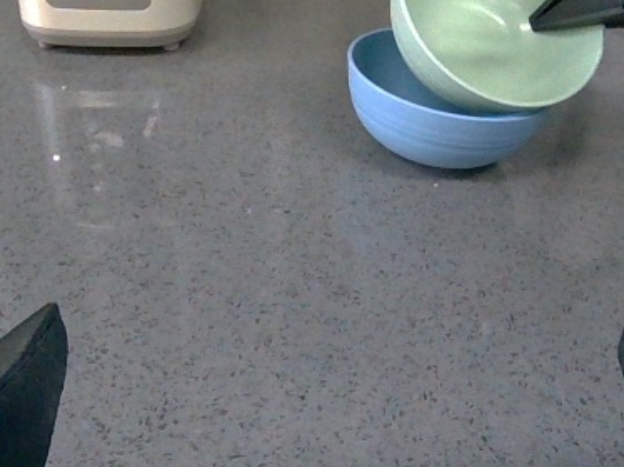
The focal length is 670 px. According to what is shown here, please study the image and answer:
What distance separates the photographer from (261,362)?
0.291 metres

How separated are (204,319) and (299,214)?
10.0 centimetres

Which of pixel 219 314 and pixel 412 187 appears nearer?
pixel 219 314

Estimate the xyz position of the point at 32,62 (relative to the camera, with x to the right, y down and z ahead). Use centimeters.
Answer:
(-23.4, -14.3, 53.7)

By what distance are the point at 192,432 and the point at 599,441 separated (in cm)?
16.0

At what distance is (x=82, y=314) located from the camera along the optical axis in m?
0.305

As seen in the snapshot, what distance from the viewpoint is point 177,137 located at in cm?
44.9

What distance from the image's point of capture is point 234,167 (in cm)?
42.0

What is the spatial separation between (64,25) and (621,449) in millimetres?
477

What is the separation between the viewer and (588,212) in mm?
409

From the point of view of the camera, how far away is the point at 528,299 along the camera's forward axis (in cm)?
34.0

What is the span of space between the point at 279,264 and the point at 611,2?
25.3cm

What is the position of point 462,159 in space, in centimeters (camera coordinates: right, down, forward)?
(9.1, -4.5, 40.5)

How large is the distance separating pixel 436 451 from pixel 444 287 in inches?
3.89

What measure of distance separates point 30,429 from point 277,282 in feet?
0.814

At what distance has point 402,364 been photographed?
297 millimetres

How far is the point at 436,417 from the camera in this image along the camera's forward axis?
0.903 feet

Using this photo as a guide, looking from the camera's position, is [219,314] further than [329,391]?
Yes

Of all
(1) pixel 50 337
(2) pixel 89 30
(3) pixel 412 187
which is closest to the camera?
(1) pixel 50 337

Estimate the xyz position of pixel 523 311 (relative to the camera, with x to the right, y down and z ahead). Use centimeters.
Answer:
(10.2, 3.7, 33.2)

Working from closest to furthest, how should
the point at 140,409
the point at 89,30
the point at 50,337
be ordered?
the point at 50,337, the point at 140,409, the point at 89,30

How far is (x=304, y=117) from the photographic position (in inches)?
19.02

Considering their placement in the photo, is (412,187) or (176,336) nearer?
(176,336)
